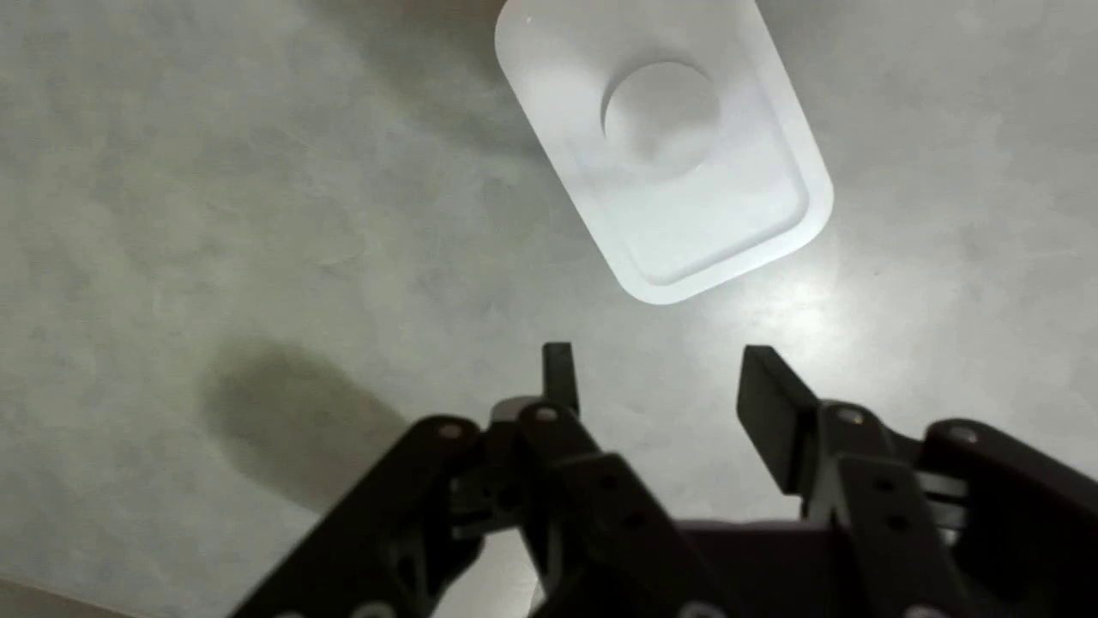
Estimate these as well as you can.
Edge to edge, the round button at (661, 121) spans 2.1 in.
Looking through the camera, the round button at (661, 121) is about 12.0 in away.
